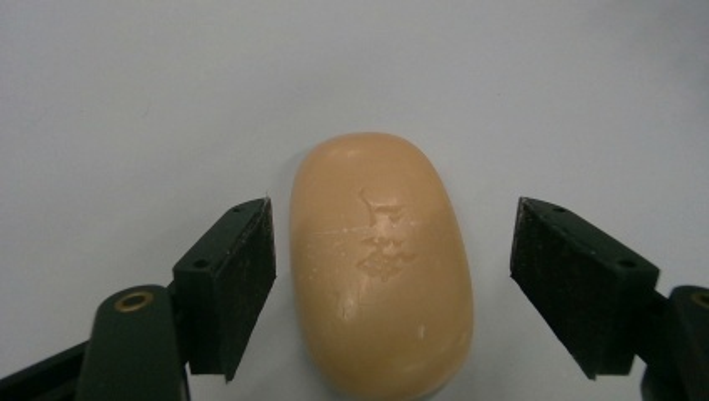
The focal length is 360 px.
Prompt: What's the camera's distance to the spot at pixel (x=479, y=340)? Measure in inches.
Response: Approximately 5.0 in.

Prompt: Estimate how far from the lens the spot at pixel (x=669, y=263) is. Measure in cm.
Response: Approximately 14.4 cm.

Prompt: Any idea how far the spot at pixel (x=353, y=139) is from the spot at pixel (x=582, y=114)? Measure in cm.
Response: Approximately 11.8 cm.

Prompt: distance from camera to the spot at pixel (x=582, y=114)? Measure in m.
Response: Approximately 0.174 m.

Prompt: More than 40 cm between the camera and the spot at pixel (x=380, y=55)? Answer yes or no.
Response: No.

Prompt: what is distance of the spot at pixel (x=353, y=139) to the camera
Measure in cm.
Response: Approximately 13.7 cm.

